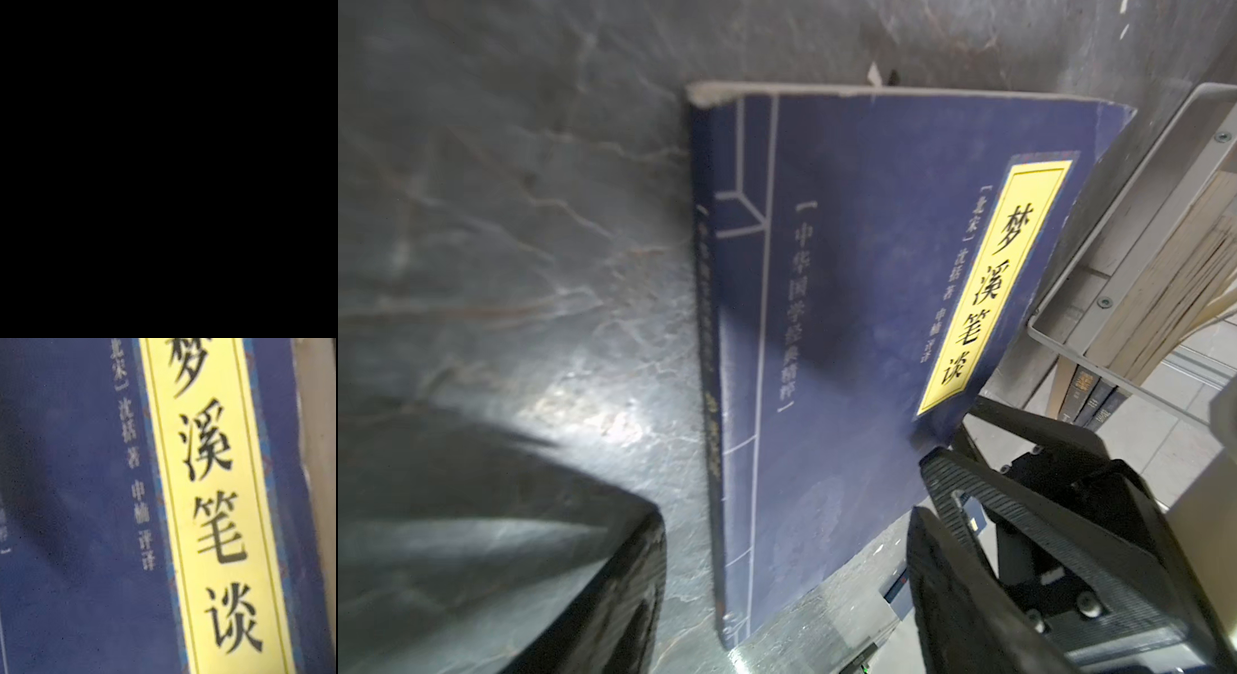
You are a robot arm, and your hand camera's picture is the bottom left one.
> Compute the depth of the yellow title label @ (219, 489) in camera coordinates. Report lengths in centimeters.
9.5 cm
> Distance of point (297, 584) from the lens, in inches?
3.2 in
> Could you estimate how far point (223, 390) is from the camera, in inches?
3.7 in
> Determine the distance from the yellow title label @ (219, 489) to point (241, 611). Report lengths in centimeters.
2.4 cm
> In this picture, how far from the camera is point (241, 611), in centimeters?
9.1 cm
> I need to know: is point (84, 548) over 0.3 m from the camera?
no
